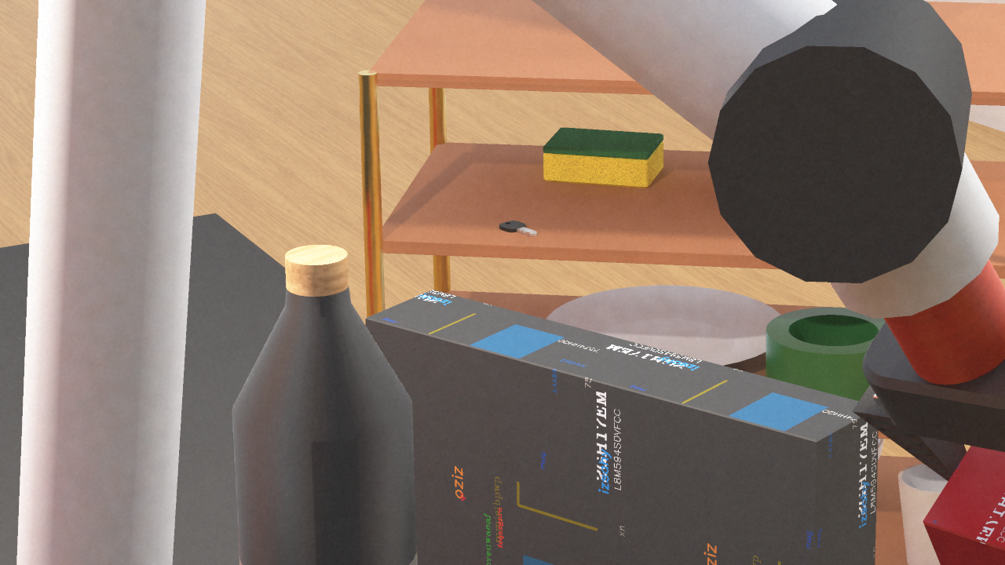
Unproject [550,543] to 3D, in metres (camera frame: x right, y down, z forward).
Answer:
(0.027, 0.144, 1.678)

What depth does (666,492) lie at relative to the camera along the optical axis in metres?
1.614

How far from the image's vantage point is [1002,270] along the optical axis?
2448mm

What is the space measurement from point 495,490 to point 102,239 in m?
0.455

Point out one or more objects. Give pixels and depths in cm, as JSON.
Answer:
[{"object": "bottle", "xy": [323, 433], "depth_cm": 144.7}]

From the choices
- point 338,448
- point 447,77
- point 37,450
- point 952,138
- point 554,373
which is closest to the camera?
point 952,138

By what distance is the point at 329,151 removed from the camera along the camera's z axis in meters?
4.767

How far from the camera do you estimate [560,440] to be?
1.653 metres

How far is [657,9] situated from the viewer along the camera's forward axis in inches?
45.06

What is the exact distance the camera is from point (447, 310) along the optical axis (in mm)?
1730

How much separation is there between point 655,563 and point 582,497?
2.18 inches

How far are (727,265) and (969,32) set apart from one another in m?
0.299

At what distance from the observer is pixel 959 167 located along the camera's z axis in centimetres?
110.7

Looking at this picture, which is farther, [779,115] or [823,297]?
[823,297]

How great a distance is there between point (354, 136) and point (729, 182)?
3.734 meters

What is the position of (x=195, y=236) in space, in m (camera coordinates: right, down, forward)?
(-0.248, -0.037, 2.462)

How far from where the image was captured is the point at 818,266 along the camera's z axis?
1130 millimetres

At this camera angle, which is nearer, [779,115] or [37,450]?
[779,115]
